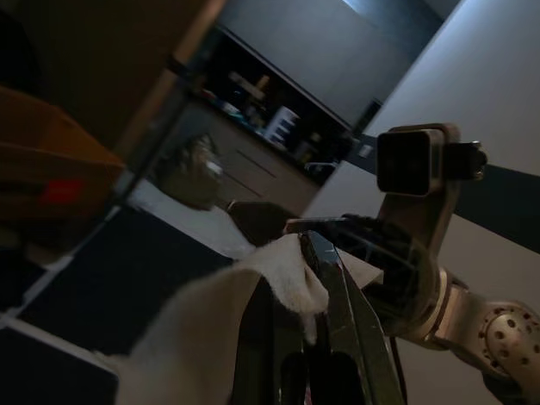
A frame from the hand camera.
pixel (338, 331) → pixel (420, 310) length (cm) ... 16.9
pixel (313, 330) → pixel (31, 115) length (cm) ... 106.3
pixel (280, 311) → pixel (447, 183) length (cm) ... 18.9
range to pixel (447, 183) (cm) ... 22.1
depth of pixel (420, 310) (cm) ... 21.3
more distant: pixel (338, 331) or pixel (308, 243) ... pixel (308, 243)
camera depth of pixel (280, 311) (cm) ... 7.1
